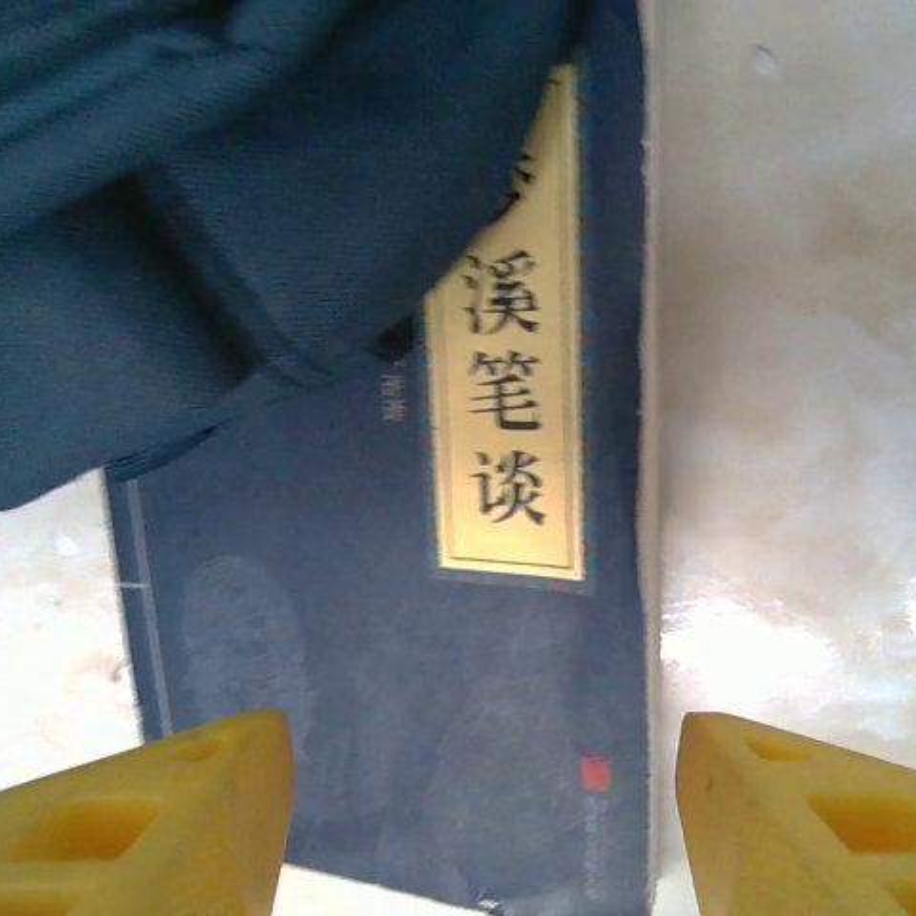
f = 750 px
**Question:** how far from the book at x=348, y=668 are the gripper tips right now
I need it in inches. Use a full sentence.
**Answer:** From the end effector fingertips to the book at x=348, y=668 it is 3.2 inches.

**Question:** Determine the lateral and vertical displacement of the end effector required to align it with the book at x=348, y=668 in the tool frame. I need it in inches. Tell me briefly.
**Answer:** You'd move 1.2 inches to the left and 1.6 inches down.

